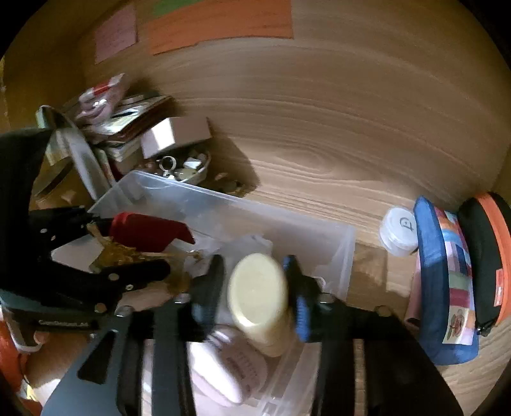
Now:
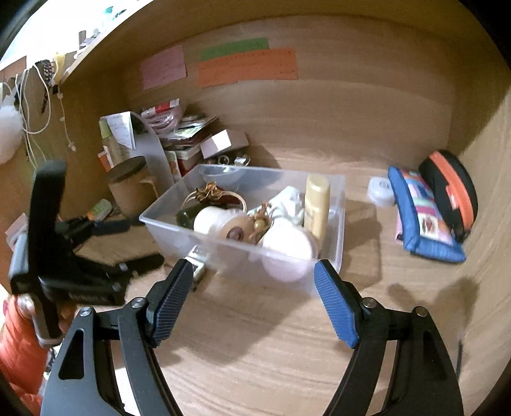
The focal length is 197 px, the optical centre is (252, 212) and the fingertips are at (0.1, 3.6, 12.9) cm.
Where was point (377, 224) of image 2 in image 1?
[384, 288]
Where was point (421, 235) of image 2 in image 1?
[444, 342]
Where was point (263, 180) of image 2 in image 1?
[215, 208]
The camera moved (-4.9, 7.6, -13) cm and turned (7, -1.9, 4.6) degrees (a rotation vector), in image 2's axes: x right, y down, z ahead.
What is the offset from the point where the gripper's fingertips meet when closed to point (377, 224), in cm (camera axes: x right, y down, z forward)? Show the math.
In image 1: (384, 288)
Lens distortion: too large to triangulate
Depth ≈ 28.9 cm
Right of the camera ≈ 21.5 cm
Down from the camera ≈ 2.0 cm
From the fingertips = (right, down, depth) − fingertips = (21.5, 2.0, 28.9) − (0.1, 3.6, 12.9) = (21.4, -1.6, 16.0) cm
Would closing now pinch that exact spot? no
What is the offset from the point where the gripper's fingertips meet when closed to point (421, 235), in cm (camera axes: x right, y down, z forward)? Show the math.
In image 1: (444, 342)
Lens distortion: too large to triangulate
Depth ≈ 18.6 cm
Right of the camera ≈ 22.1 cm
Down from the camera ≈ 2.9 cm
From the fingertips = (right, down, depth) − fingertips = (22.1, 2.9, 18.6) − (0.1, 3.6, 12.9) = (22.0, -0.7, 5.7) cm
Would closing now pinch that exact spot? no
